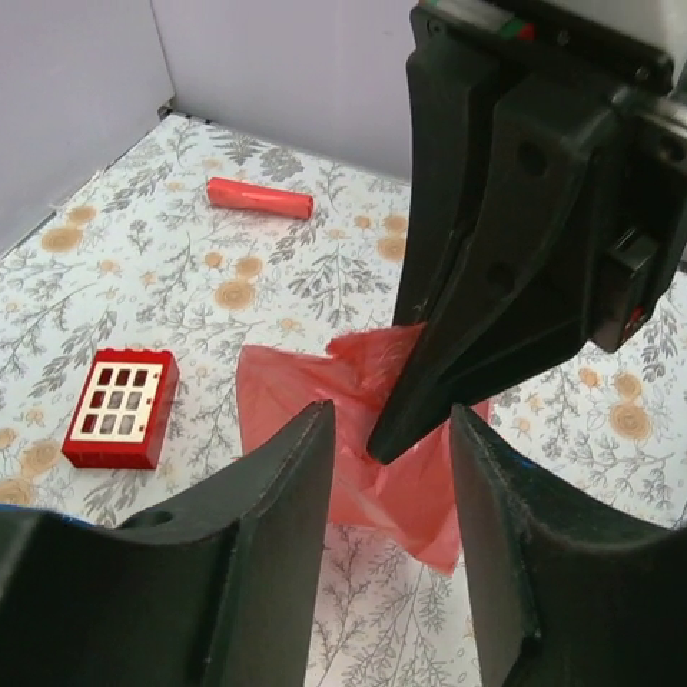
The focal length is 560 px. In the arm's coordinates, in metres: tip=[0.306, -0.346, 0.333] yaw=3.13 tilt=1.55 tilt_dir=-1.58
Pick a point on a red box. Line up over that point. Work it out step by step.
Red box: at (116, 432)
Going straight down, the gripper lands at: (374, 524)
Error right in the picture ≈ -0.194 m
Error up in the picture ≈ 0.139 m
Picture right, in the arm's axes = (cos(yaw), sin(yaw)) = (cos(3.13), sin(3.13)) = (-1.000, 0.012)
Picture up, in the arm's axes = (-sin(yaw), cos(yaw)) = (-0.012, -1.000)
Move = error right × picture right + error up × picture up = -0.194 × (-1.000, 0.012) + 0.139 × (-0.012, -1.000) = (0.192, -0.141) m
Target = tip + move = (0.306, -0.346) + (0.192, -0.141) = (0.498, -0.487) m
Length of the move = √(0.192² + (-0.141)²) = 0.238 m
Lined up before moving (within 0.02 m)? 0.238 ≥ 0.02, so no
